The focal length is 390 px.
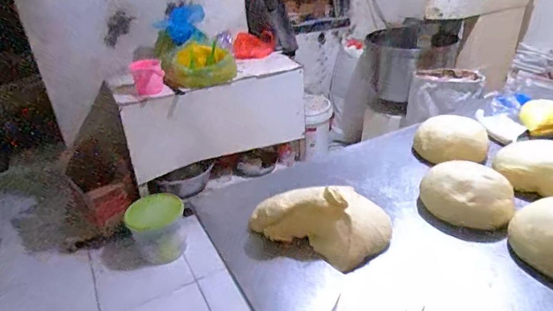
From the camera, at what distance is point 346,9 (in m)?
2.36

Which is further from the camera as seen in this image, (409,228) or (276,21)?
(276,21)

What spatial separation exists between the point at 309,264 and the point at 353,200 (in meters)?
0.14

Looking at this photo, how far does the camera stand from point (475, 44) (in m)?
1.95

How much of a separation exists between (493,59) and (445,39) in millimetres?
337

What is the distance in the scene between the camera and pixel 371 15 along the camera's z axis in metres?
2.41

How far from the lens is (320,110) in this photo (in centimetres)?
222.1

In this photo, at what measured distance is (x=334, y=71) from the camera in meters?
2.41

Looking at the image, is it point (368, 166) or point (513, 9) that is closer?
point (368, 166)

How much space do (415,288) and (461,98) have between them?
4.279 feet

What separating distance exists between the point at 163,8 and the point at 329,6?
973 millimetres

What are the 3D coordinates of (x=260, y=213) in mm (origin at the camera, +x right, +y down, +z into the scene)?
(-29, 101, 688)

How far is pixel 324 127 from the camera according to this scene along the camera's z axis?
232.0 centimetres

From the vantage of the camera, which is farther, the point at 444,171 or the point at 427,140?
the point at 427,140

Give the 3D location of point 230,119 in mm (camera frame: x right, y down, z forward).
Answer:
(-227, -179, 1931)

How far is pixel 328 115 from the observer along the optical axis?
7.530ft

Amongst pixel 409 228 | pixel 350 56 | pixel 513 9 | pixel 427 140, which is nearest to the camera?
pixel 409 228

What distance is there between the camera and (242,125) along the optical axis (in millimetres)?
1962

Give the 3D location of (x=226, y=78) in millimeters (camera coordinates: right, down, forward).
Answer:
(-238, -365, 1870)

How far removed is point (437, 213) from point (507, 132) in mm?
407

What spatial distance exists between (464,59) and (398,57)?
1.055ft

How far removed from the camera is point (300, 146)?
2.21 meters

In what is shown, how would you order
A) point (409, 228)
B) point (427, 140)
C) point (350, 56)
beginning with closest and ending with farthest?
1. point (409, 228)
2. point (427, 140)
3. point (350, 56)
